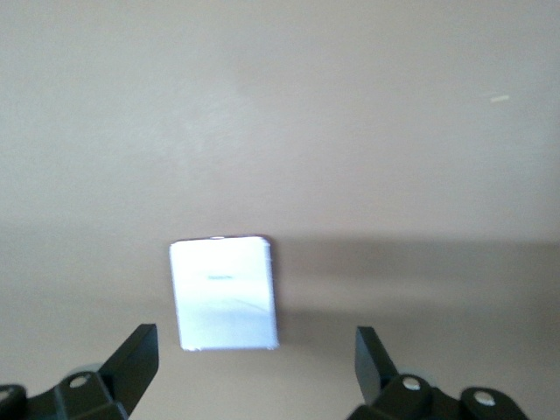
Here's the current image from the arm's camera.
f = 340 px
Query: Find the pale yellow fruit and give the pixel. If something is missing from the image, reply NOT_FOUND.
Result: NOT_FOUND
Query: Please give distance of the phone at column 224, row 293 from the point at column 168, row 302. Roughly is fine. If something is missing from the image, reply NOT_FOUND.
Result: approximately 49 millimeters
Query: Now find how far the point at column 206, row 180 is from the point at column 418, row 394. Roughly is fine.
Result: approximately 205 millimeters
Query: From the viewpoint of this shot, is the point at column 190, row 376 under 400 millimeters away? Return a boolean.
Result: true
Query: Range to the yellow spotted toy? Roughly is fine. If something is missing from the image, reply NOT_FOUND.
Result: NOT_FOUND
